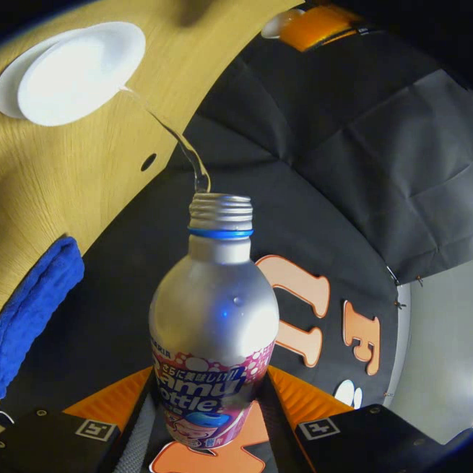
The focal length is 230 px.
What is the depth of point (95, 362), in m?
0.385
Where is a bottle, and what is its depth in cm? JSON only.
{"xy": [214, 320], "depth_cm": 8.6}
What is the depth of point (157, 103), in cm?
28.7
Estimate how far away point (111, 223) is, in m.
0.514
